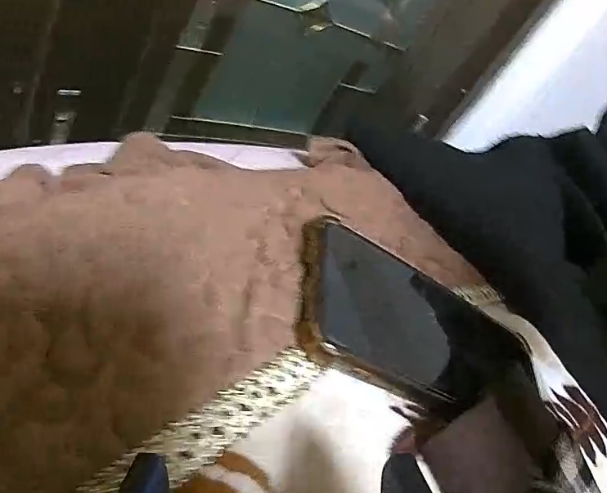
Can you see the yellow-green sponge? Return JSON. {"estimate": false}
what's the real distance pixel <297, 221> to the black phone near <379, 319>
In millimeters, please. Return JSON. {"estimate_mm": 57}
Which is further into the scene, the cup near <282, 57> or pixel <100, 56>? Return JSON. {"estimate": null}
